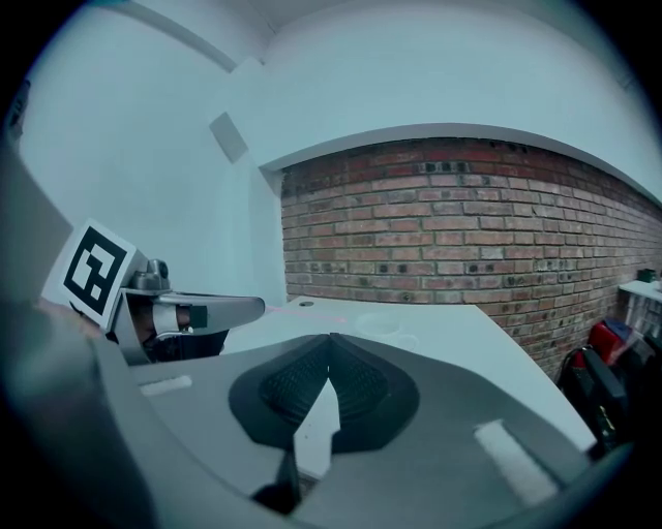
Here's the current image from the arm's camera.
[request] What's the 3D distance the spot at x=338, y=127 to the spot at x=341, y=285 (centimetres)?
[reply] 66.4 centimeters
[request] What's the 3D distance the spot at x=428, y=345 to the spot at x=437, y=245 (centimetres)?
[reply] 38.7 centimeters
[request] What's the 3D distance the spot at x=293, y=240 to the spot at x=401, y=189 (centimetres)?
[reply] 56.2 centimeters
